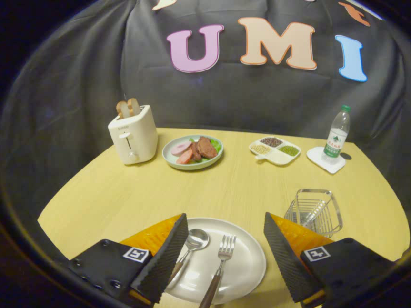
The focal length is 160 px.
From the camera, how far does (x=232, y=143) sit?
0.60 metres

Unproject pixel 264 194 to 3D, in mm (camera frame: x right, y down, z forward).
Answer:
(145, 117, 357)

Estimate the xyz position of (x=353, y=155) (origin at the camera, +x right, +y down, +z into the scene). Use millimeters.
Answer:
(582, 7, 408)

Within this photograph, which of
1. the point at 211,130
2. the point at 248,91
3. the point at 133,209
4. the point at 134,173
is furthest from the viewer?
the point at 211,130

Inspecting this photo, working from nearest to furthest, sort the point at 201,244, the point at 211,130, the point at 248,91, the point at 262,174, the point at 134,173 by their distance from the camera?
the point at 201,244 < the point at 262,174 < the point at 134,173 < the point at 248,91 < the point at 211,130

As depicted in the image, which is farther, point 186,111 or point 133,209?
point 186,111

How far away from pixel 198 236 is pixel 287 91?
67.3 centimetres

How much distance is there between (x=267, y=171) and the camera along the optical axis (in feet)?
1.40

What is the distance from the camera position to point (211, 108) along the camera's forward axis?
71.9 centimetres

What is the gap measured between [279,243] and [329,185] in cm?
39.3

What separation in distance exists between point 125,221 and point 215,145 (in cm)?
40.5

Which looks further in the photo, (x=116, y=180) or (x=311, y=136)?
(x=311, y=136)

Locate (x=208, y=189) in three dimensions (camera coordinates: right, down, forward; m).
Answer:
(0.006, 0.106, 0.400)

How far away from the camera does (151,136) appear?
557 millimetres

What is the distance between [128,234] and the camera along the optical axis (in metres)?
0.28

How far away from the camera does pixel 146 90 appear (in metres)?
0.75

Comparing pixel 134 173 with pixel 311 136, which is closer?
pixel 134 173

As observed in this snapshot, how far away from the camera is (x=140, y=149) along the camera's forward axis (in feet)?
1.65

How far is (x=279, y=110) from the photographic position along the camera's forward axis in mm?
615

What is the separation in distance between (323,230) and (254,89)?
0.64 m

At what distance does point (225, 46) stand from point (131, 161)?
25.51 inches

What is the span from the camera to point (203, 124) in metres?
0.79

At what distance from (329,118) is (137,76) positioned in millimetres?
1028
